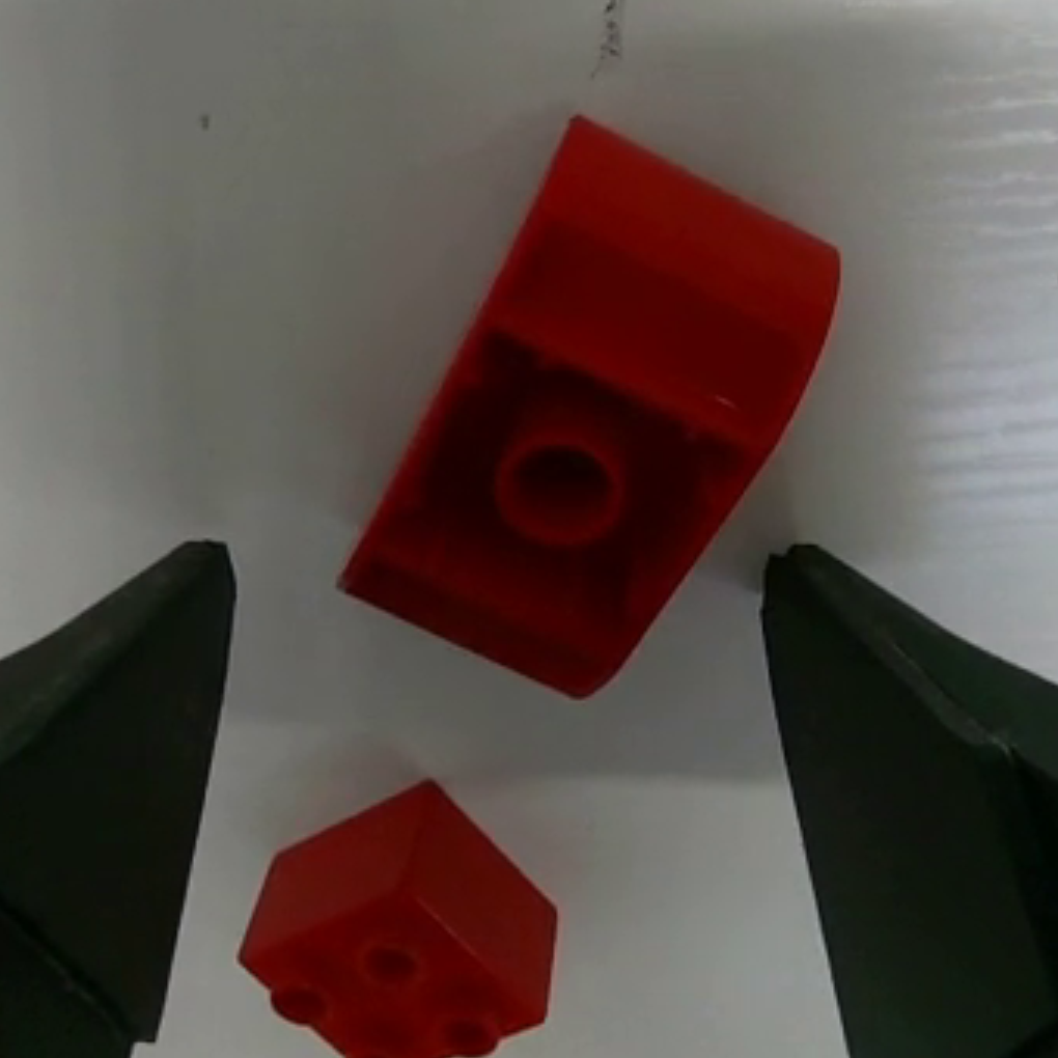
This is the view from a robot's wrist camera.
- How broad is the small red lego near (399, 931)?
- 3.9 cm.
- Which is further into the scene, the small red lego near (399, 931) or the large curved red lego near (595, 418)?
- The small red lego.
